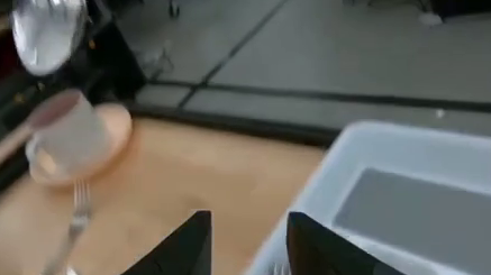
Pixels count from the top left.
Operator check: the fork at (x=83, y=204) left or right of TCP?
left
How far forward along the gripper's pointing direction does the fork at (x=83, y=204) sit relative to the gripper's fingertips, in cm? Round it. Just the number.
36
